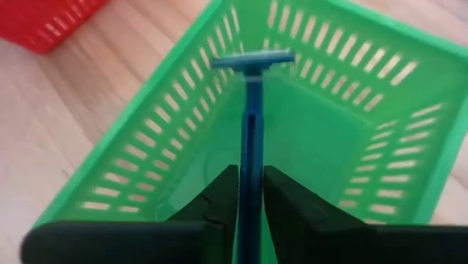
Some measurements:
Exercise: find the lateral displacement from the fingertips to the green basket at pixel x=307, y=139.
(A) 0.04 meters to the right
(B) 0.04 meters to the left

(A) 0.04 meters to the right

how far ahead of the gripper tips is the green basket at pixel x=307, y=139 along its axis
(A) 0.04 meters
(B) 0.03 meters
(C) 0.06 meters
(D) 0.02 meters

(A) 0.04 meters

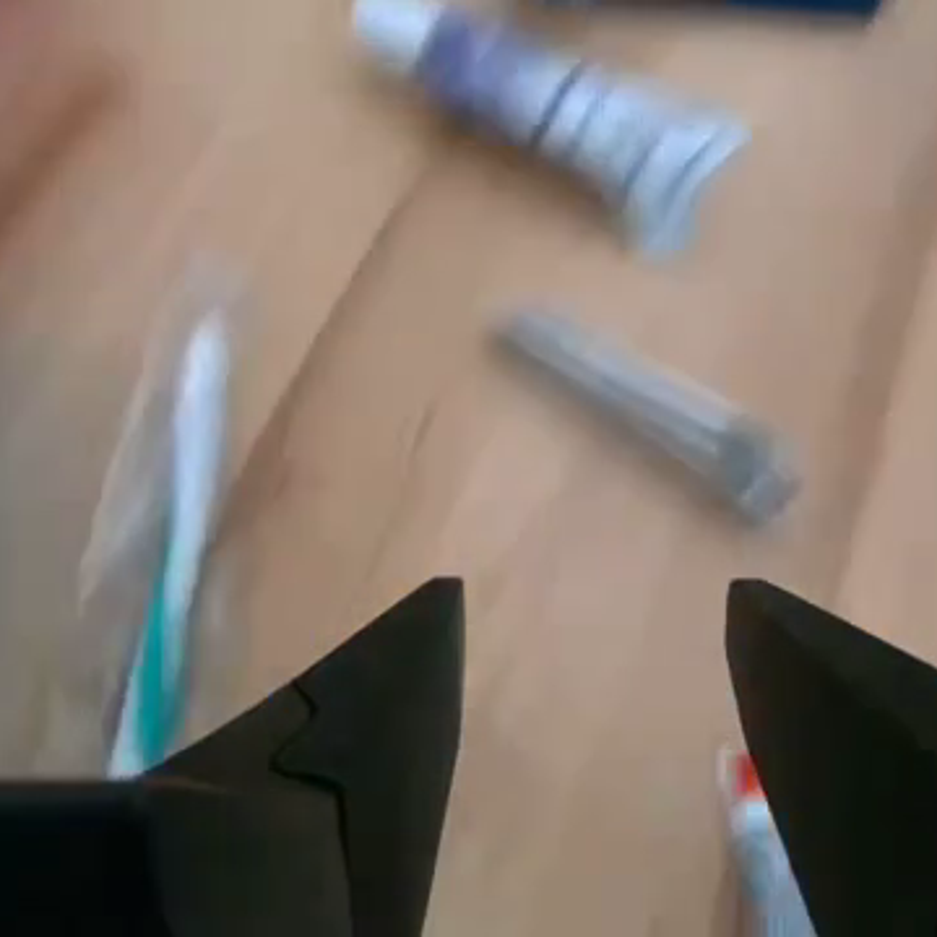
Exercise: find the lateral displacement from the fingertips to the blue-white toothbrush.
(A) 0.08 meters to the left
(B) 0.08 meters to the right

(A) 0.08 meters to the left

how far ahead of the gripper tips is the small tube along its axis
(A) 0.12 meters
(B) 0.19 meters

(A) 0.12 meters

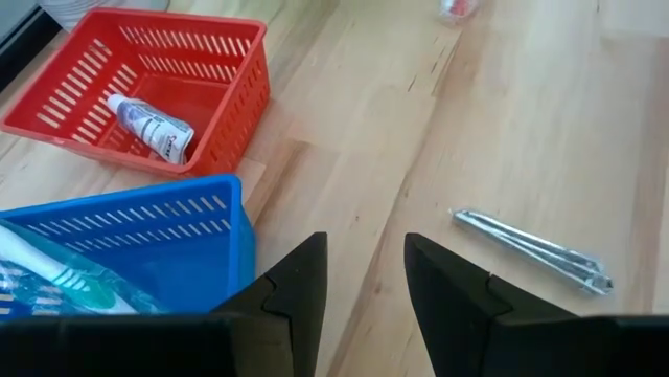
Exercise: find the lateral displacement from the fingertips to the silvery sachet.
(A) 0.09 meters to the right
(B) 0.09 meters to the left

(A) 0.09 meters to the right

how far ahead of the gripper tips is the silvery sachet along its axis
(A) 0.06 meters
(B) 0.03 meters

(A) 0.06 meters

